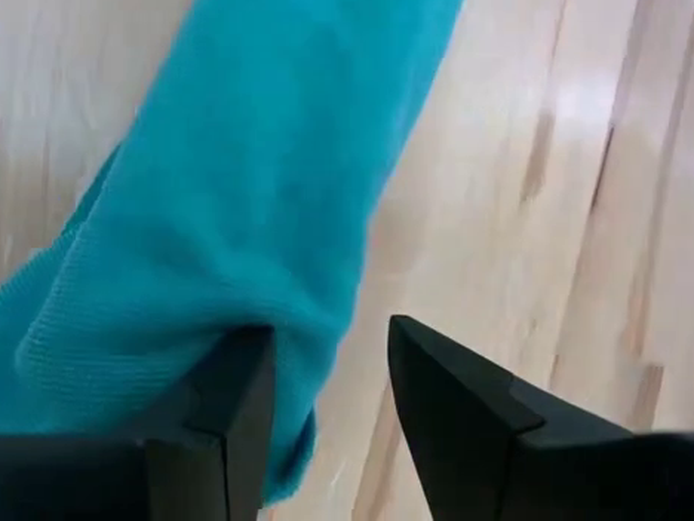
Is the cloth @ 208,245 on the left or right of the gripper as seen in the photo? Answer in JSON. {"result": "left"}
